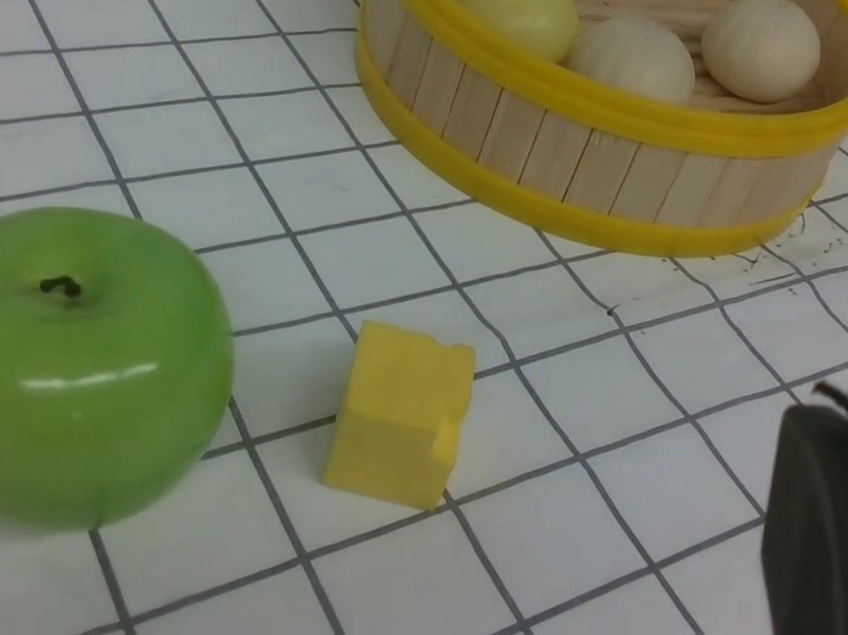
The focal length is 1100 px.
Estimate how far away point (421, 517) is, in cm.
30.9
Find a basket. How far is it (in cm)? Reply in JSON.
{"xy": [646, 176], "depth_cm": 40.8}
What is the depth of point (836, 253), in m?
0.473
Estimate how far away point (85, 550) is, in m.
0.275
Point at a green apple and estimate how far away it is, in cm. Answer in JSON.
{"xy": [62, 369], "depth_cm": 23.9}
